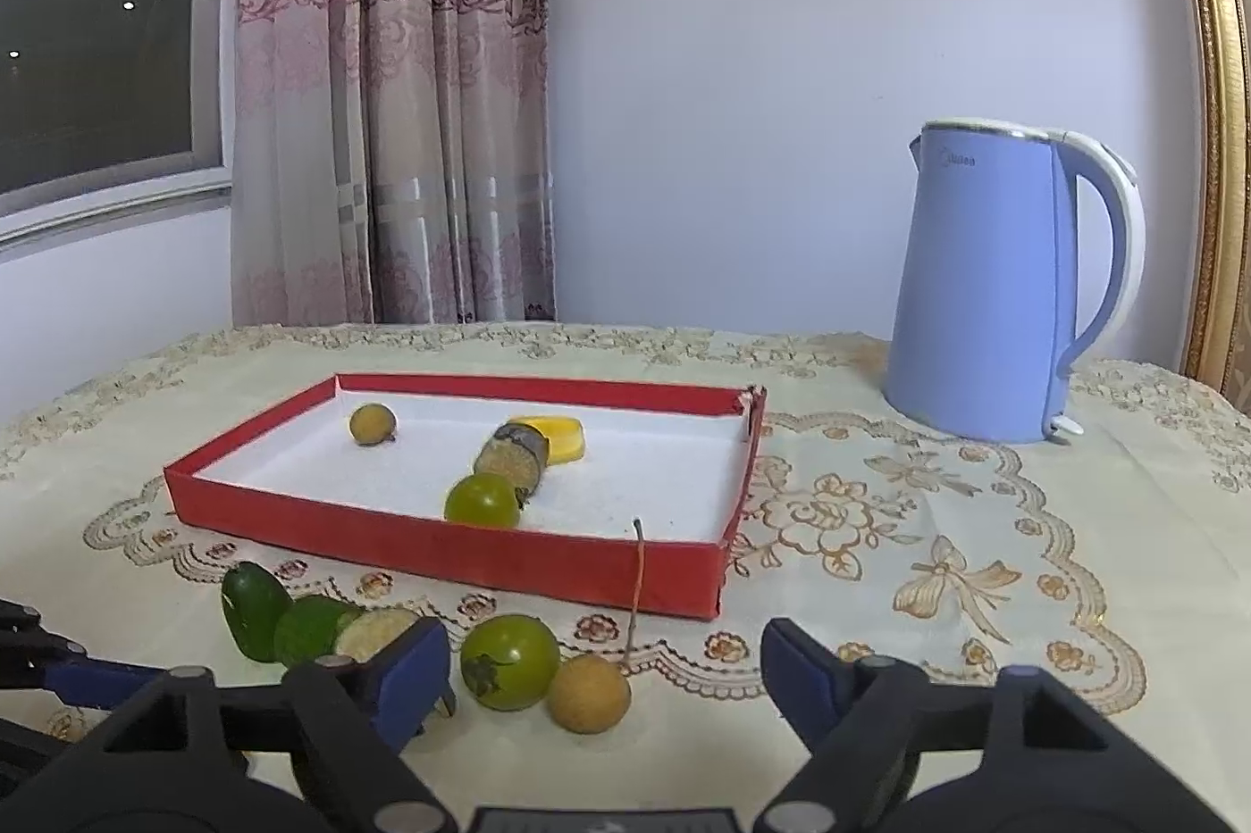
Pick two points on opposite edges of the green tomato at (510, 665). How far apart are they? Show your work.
Physical size ≈ 3.3 cm
Opposite edges: (510, 614), (510, 711)
Size in pixels = 711 − 614 = 97 px
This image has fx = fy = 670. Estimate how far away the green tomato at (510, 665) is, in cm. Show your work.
Depth = focal length × physical size / size in pixels = 670 × 3.3 / 97 = 22.8 cm
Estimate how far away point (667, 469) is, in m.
0.39
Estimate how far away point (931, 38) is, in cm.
82.4
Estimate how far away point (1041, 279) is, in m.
0.38
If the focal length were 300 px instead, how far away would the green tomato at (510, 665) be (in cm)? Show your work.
Depth = focal length × physical size / size in pixels = 300 × 3.3 / 97 = 10.2 cm
